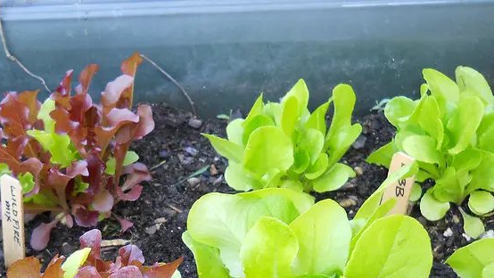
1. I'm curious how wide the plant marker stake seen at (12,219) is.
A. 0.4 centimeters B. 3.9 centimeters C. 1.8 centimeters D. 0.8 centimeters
C
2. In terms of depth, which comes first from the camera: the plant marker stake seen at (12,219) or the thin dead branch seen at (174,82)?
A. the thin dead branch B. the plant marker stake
B
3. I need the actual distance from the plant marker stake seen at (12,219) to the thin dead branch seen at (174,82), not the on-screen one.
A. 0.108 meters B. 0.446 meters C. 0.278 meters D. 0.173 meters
C
